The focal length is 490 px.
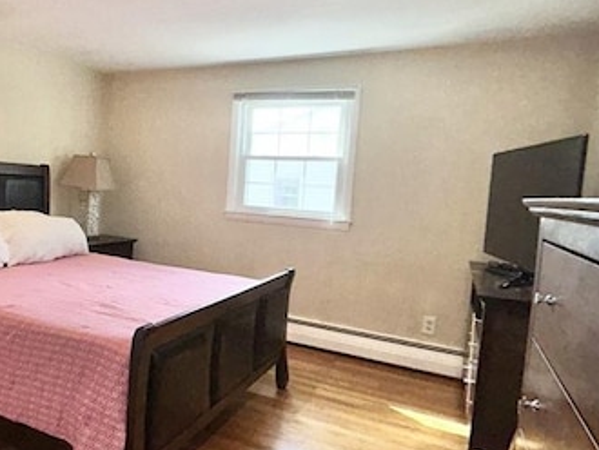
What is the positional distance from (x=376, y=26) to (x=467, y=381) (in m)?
2.15

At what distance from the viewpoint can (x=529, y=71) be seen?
135 inches

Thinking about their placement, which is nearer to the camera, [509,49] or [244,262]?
[509,49]

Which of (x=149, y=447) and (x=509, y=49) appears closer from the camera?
(x=149, y=447)

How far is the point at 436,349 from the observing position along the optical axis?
3.65 metres

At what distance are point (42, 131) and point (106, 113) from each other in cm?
80

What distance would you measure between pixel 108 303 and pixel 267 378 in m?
1.40

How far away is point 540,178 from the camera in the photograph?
2602 millimetres

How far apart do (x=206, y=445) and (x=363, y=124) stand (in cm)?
247

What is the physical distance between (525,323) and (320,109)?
2.22m

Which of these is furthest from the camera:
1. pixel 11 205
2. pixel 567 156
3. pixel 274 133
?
pixel 274 133

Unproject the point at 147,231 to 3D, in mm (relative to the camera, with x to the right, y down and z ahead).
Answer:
(-1436, 60, 4378)

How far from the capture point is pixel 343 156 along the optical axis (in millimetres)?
3805

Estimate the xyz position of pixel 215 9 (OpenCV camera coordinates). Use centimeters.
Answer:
(-50, -123, 276)

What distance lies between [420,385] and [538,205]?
244 cm

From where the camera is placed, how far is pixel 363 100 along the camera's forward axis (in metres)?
3.73

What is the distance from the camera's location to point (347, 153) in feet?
12.4

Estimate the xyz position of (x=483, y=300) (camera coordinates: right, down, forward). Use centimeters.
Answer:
(74, 32, 229)

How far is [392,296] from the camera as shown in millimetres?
3747

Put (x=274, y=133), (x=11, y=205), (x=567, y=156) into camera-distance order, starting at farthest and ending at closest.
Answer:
(x=274, y=133) > (x=11, y=205) > (x=567, y=156)

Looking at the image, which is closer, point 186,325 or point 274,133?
point 186,325

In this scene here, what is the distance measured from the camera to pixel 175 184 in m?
4.26

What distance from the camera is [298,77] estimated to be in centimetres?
387
